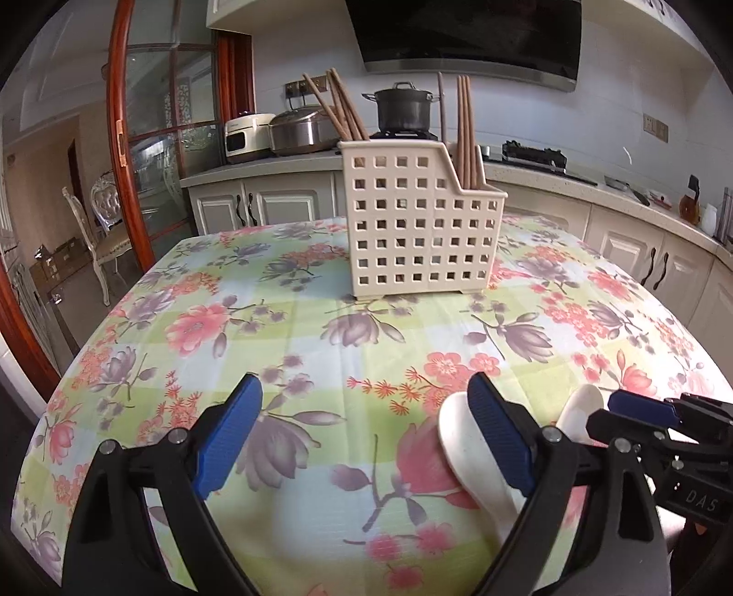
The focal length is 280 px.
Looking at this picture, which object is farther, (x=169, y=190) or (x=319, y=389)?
(x=169, y=190)

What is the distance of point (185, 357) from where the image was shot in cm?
21.4

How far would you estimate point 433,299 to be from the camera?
0.28m

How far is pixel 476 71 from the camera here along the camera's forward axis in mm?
791

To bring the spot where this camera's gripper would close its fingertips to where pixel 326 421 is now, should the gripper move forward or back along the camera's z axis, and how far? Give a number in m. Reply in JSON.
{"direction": "forward", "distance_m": 0.037}

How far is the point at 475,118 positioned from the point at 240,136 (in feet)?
3.40

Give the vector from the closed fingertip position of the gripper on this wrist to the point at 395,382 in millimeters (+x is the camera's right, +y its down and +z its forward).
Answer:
(21, 22, 62)

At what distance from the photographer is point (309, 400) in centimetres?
18.1

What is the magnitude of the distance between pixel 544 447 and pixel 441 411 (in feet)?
0.29

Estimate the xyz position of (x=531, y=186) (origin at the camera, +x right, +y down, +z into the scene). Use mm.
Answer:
(411, -285, 570)

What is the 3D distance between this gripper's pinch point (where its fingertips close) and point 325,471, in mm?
66

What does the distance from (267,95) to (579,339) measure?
5.705 feet

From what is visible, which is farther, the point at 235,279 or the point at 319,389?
the point at 235,279

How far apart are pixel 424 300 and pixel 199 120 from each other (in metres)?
1.62

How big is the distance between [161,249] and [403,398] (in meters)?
1.46

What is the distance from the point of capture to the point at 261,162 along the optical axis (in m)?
0.87

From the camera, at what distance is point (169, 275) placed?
35.8 centimetres

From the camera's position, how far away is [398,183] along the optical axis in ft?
0.71

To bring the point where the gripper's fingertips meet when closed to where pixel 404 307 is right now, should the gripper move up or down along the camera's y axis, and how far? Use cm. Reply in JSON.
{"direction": "up", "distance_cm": 2.9}

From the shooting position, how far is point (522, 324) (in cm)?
23.7

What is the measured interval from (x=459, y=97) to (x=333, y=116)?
150 millimetres

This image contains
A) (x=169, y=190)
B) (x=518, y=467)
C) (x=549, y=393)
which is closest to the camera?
(x=518, y=467)

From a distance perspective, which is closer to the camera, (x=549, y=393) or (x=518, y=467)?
(x=518, y=467)

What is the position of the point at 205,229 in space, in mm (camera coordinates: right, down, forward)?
(-726, -331, 1114)

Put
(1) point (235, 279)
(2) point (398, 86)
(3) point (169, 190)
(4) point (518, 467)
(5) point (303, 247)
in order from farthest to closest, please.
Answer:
(3) point (169, 190), (2) point (398, 86), (5) point (303, 247), (1) point (235, 279), (4) point (518, 467)

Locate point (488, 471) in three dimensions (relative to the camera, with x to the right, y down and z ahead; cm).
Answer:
(6.8, 9.3, 12.4)

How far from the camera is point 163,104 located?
0.85 meters
